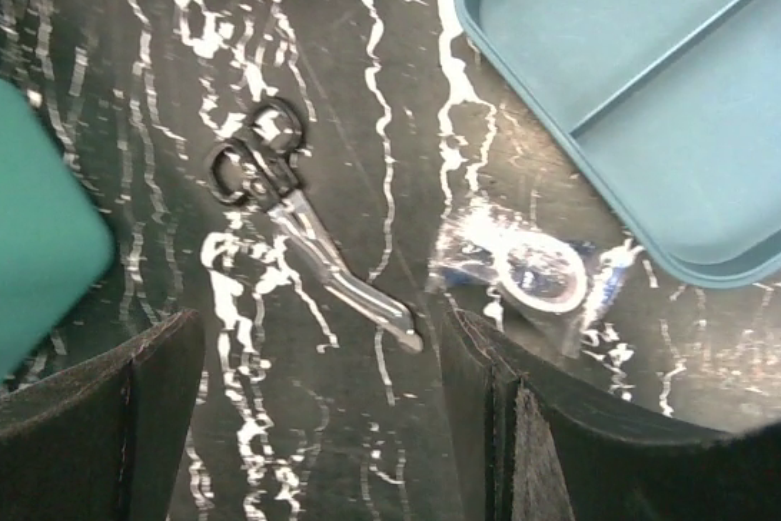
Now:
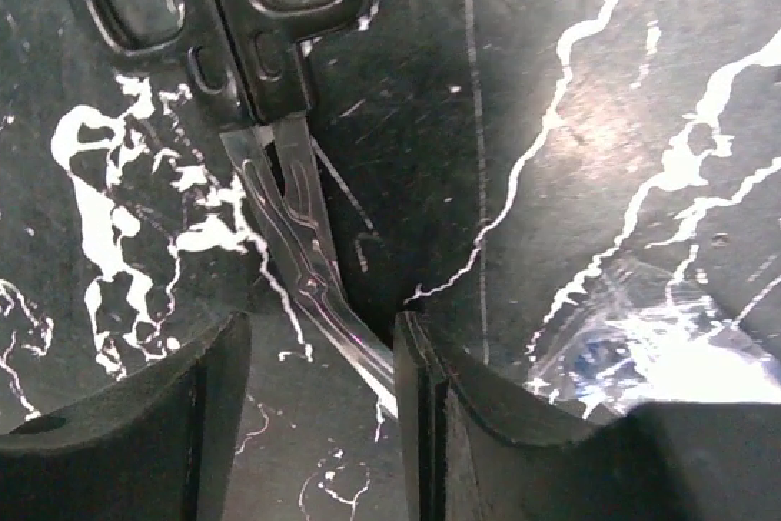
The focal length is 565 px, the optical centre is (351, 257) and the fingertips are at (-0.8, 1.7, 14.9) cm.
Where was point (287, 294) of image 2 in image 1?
[313, 300]
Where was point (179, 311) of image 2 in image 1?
[267, 335]
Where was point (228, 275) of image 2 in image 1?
[284, 301]
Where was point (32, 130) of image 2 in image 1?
[195, 253]
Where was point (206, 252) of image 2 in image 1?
[273, 291]
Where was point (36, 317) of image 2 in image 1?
[197, 372]
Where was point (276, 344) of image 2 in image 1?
[316, 341]
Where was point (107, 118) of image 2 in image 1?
[223, 234]
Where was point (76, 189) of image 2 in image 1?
[211, 277]
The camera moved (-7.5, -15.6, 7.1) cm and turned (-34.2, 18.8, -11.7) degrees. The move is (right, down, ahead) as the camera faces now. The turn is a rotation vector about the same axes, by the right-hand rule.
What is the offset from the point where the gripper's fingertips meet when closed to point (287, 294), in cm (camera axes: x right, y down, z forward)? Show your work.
In image 1: (313, 300)
Lens distortion: small
With the camera's turn undone = (313, 300) rotated by (34.2, -18.8, 11.7) degrees = (118, -117)
Parallax in y = -117 - 294 = -411 px
Pixels from centre = -117 - 257 = -374 px
Depth = (focal length × move down - pixels from centre × move ahead) / parallax = (565 × (-15.6) - (-374) × 7.1) / (-411) = (-8814 - (-2655.4)) / (-411) = -6158.6 / (-411) = 15.0 cm
Right of the camera = (x - centre x) × depth / focal length = (287 - 351) × 15.0 / 565 = -1.7 cm
Down from the camera = (y - centre y) × depth / focal length = (294 - 257) × 15.0 / 565 = 1.0 cm
Offset = (right, down, depth) - fingertips = (-1.7, 1.0, 15.0) - (-0.8, 1.7, 14.9) = (-0.9, -0.7, 0.1) cm
Is that point where the fingertips would close? maybe
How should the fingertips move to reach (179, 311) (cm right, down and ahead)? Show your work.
In image 1: (267, 335)
Lens distortion: small
With the camera's turn undone = (267, 335) rotated by (34.2, -18.8, 11.7) degrees = (53, -86)
Parallax in y = -86 - 311 = -397 px
Pixels from centre = -86 - 257 = -343 px
Depth = (focal length × move down - pixels from centre × move ahead) / parallax = (565 × (-15.6) - (-343) × 7.1) / (-397) = (-8814 - (-2435.3)) / (-397) = -6378.7 / (-397) = 16.1 cm
Right of the camera = (x - centre x) × depth / focal length = (179 - 351) × 16.1 / 565 = -4.9 cm
Down from the camera = (y - centre y) × depth / focal length = (311 - 257) × 16.1 / 565 = 1.5 cm
Offset = (right, down, depth) - fingertips = (-4.9, 1.5, 16.1) - (-0.8, 1.7, 14.9) = (-4.1, -0.2, 1.2) cm
Is that point where the fingertips would close? maybe
